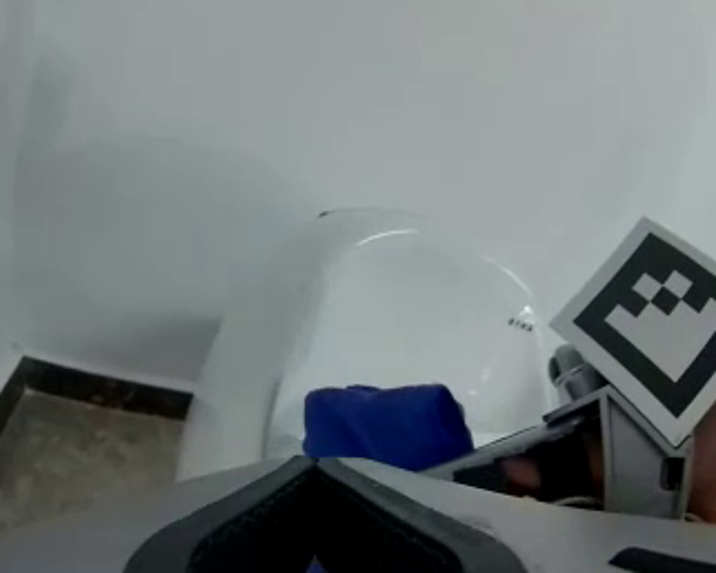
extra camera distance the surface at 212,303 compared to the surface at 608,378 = 44.2 centimetres
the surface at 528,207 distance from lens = 71.1 centimetres
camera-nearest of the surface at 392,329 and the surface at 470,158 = The surface at 392,329
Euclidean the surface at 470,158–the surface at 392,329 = 45.2 centimetres
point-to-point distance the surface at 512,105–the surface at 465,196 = 19.7 centimetres
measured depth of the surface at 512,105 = 58.3 centimetres
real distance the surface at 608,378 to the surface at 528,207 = 69.7 centimetres
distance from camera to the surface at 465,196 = 64.3 centimetres
